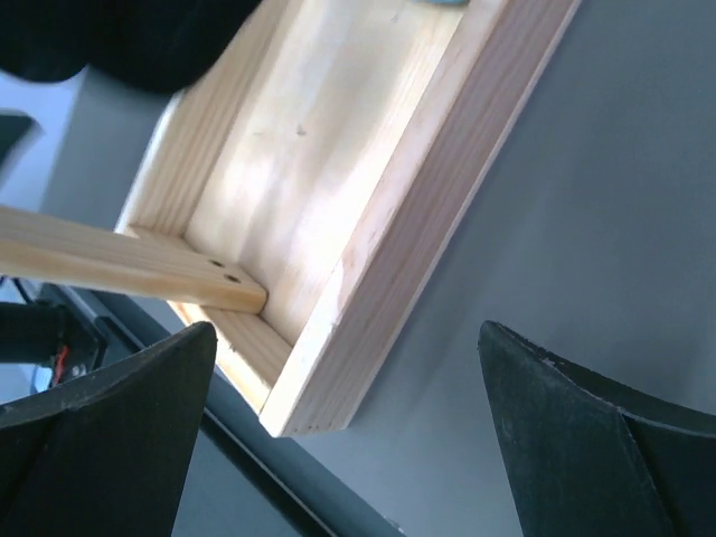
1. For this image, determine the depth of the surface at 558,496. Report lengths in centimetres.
Somewhere near 9.3 cm.
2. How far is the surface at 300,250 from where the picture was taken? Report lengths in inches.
Roughly 10.9 in from the viewpoint.
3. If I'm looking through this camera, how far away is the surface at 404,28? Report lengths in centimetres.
25.6 cm, roughly.
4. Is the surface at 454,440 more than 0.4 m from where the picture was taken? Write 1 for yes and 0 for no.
0
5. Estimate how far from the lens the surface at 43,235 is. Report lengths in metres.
It's 0.203 m away.
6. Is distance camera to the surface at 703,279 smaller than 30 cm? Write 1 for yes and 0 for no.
1
